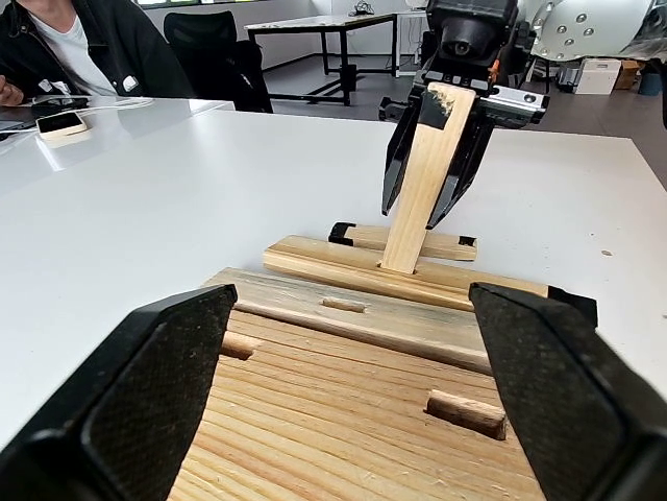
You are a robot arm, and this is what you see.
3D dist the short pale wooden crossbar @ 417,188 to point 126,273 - 10 in
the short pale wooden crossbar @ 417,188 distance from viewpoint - 8 in
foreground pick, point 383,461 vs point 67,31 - point 383,461
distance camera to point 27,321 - 9 in
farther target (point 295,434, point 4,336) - point 4,336
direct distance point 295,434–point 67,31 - 48 in
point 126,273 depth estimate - 11 in
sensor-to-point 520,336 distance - 3 in
